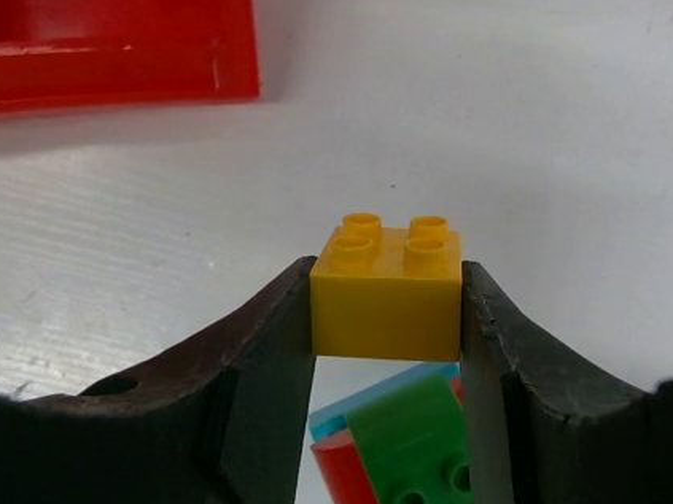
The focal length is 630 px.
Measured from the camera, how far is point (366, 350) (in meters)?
0.129

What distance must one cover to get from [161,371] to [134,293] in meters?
0.178

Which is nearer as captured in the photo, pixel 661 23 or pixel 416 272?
pixel 416 272

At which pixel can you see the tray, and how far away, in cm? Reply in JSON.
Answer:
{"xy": [78, 67], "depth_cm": 21.7}

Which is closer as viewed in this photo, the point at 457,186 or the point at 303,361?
the point at 303,361

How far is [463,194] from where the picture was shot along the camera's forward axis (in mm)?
267

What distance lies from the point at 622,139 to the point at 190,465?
261mm

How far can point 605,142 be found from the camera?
271mm

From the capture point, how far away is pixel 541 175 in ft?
0.883

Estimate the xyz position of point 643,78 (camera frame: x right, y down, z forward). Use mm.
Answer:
(144, -81, 272)

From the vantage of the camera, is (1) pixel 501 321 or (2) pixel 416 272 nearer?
(1) pixel 501 321

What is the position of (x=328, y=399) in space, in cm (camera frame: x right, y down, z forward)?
(-0.3, 6.0, 26.3)

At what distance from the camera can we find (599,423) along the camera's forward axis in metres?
0.041

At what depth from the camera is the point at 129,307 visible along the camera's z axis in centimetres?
25.8

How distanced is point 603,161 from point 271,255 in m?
0.154

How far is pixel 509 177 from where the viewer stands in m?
0.268

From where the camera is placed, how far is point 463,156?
0.267 metres

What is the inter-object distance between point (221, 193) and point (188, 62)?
59 millimetres
